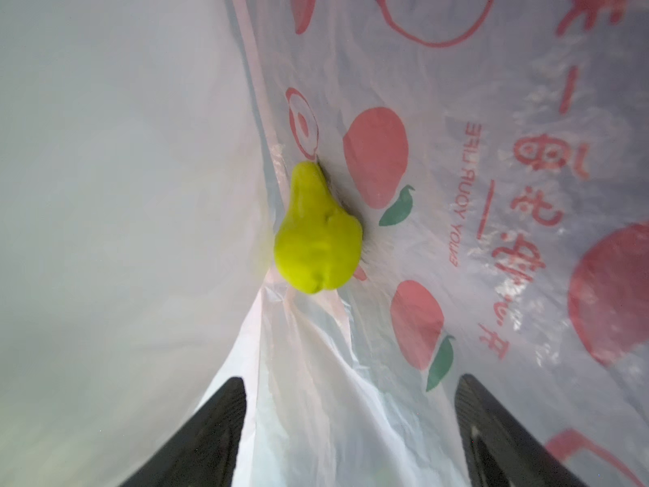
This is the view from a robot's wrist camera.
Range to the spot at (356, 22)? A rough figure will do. 0.12m
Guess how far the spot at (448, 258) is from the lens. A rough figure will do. 0.13m
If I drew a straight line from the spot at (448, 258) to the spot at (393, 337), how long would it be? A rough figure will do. 0.10m
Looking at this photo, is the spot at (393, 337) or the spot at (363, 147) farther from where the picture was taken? the spot at (393, 337)
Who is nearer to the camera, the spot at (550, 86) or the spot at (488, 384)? the spot at (550, 86)
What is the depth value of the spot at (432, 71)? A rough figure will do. 0.10m
